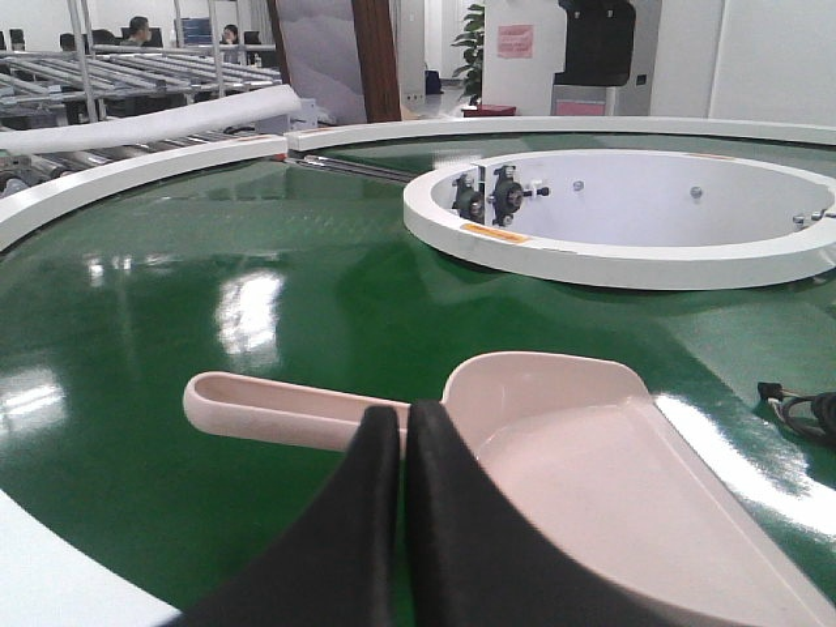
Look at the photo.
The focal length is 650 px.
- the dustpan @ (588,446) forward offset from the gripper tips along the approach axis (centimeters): 23
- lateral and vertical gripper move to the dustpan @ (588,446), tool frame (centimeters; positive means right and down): +12, +17
